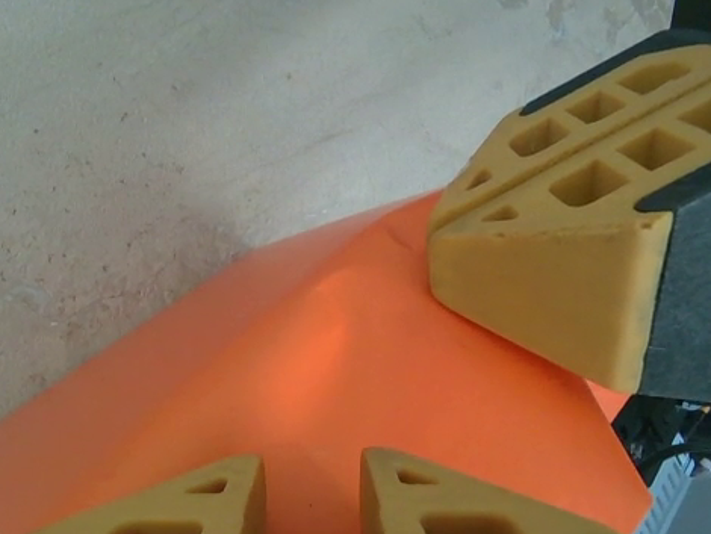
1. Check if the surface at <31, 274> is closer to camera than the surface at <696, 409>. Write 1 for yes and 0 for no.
1
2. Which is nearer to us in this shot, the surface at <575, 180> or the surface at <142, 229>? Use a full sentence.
In the comparison between the surface at <575, 180> and the surface at <142, 229>, the closer to the camera is the surface at <575, 180>.
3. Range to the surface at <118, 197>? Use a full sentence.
Relative to the camera, the surface at <118, 197> sits at a depth of 23.1 centimeters.
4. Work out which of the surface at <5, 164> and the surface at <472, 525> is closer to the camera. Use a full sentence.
Of the surface at <5, 164> and the surface at <472, 525>, nearest the camera position is the surface at <472, 525>.
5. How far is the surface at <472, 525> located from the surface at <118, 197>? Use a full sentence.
Between the surface at <472, 525> and the surface at <118, 197>, the distance is 20.2 centimeters.
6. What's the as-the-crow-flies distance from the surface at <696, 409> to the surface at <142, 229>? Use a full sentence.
The vector from the surface at <696, 409> to the surface at <142, 229> has a length of 41.3 centimeters.
